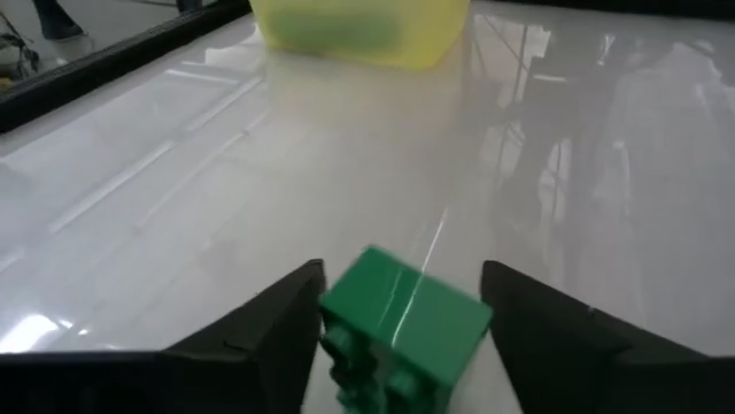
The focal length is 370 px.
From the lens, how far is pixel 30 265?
0.168m

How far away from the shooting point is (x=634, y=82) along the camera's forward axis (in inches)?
10.96

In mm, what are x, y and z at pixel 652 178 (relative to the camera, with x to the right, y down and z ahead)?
(152, -17, 199)

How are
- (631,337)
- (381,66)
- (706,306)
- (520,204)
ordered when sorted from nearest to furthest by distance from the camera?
1. (631,337)
2. (706,306)
3. (520,204)
4. (381,66)

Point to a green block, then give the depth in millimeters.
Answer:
[401, 328], 71 millimeters

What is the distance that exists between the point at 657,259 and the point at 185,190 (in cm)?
23.1

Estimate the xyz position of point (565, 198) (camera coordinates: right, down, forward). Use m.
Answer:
(0.099, -0.006, 0.189)

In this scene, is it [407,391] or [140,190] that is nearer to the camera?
[407,391]

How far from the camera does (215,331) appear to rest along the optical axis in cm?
6.4

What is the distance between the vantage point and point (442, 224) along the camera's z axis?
0.177m

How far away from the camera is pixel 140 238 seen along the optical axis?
0.178m

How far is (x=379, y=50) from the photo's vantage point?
0.306 metres

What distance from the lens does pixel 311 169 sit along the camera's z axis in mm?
213

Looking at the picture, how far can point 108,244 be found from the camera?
176mm

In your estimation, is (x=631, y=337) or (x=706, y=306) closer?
(x=631, y=337)

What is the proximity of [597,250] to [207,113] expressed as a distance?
25.6cm

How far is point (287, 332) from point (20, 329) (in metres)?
0.142

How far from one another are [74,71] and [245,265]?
0.252 meters
